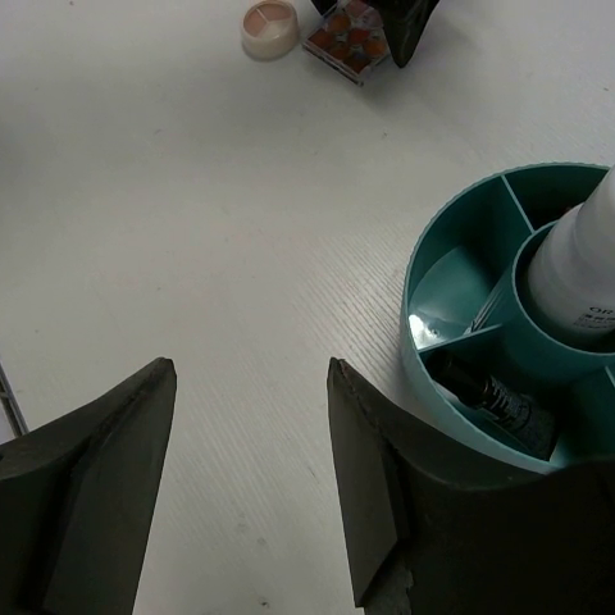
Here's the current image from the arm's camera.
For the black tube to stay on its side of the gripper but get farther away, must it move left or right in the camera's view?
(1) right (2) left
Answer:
1
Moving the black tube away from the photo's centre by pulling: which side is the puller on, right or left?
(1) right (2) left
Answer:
1
